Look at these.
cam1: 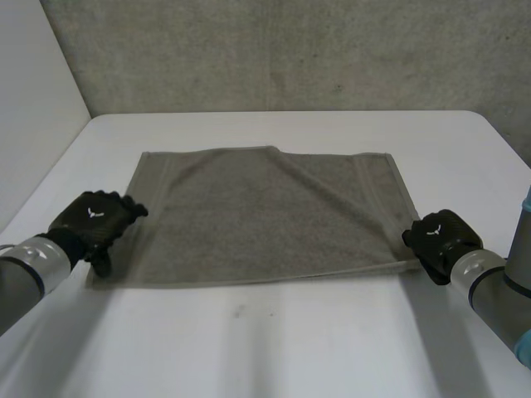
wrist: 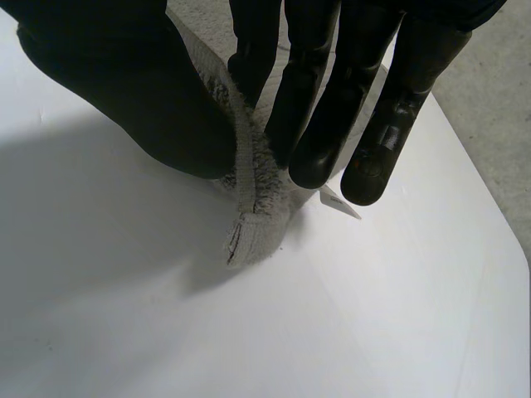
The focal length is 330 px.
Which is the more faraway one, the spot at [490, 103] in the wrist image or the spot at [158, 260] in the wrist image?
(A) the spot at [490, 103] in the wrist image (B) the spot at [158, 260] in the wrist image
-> A
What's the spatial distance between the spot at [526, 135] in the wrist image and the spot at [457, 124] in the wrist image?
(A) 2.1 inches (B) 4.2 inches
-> B
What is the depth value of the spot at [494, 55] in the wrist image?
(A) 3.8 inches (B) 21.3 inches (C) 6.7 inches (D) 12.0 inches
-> B
